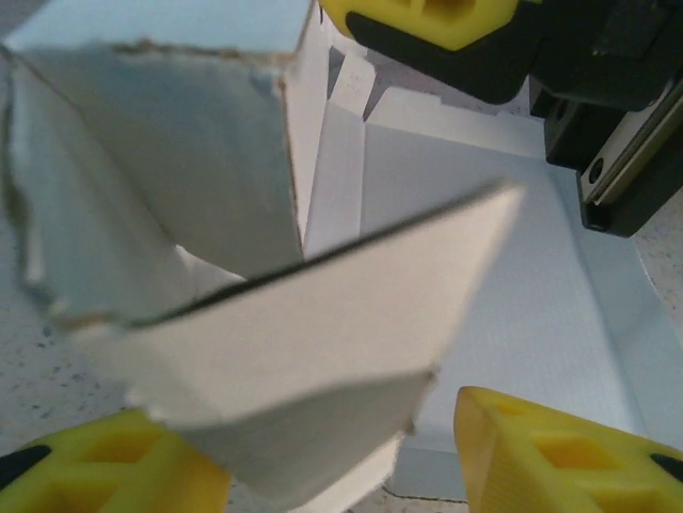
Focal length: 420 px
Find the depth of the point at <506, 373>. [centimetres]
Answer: 19.3 cm, roughly.
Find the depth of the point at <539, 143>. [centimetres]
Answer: 28.6 cm, roughly.
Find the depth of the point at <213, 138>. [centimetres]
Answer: 4.7 cm, roughly.
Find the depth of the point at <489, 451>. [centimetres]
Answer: 7.4 cm, roughly.
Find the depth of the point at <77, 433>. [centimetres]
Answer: 6.8 cm, roughly.
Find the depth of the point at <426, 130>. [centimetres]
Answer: 28.3 cm, roughly.
